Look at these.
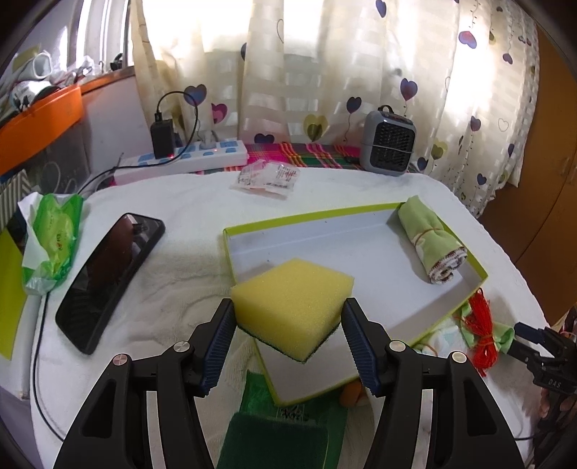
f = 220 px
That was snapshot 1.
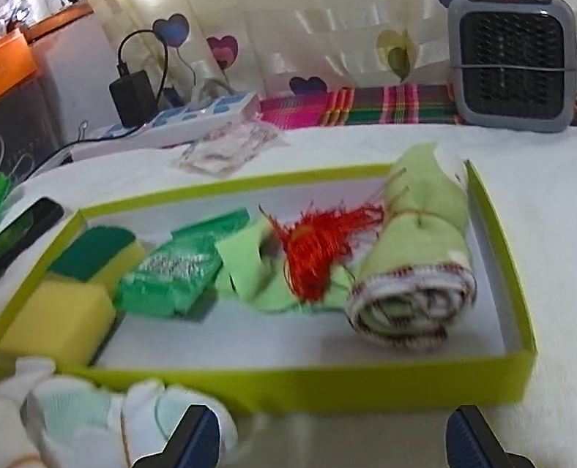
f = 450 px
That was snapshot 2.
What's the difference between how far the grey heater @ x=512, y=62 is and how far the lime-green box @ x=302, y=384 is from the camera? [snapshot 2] Approximately 182mm.
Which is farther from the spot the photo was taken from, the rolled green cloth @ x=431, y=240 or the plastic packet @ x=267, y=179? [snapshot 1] The plastic packet.
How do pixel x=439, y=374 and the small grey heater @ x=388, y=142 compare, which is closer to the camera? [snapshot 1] Pixel x=439, y=374.
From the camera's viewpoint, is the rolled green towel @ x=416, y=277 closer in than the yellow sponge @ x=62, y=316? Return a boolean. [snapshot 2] True
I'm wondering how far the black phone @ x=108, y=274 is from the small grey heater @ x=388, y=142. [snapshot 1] Approximately 488mm.
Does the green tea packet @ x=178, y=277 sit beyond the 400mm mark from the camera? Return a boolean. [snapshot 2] False
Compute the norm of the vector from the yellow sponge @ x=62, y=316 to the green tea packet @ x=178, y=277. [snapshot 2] Approximately 69mm.
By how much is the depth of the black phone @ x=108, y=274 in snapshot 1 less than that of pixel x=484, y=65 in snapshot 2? 193mm.
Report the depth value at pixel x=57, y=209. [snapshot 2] Approximately 377mm.
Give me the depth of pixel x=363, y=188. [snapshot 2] Approximately 274mm.
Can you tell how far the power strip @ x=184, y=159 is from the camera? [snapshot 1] Approximately 336mm.
